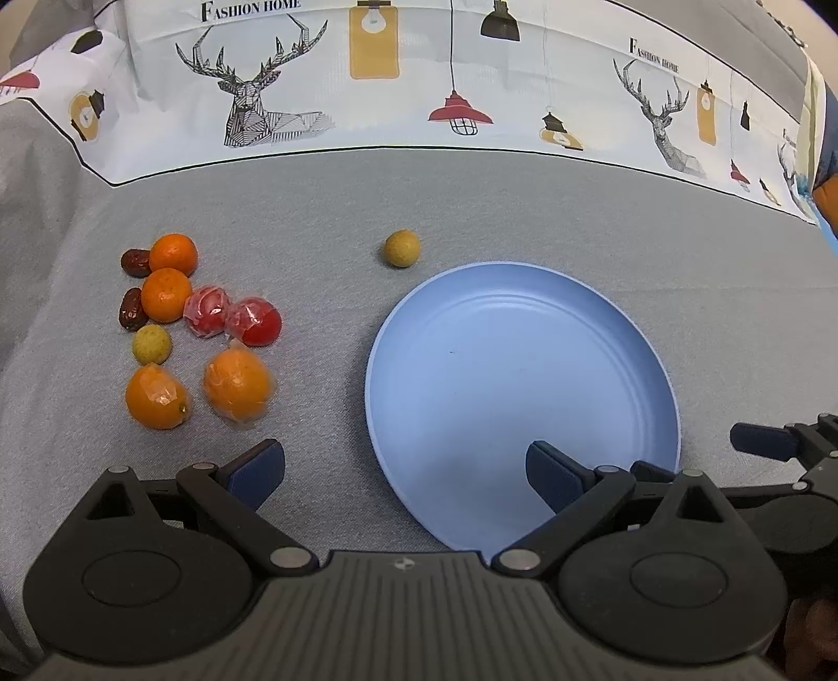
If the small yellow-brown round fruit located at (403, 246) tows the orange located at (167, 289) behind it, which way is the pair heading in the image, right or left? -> right
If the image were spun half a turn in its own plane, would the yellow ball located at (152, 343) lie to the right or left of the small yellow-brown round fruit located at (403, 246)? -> right
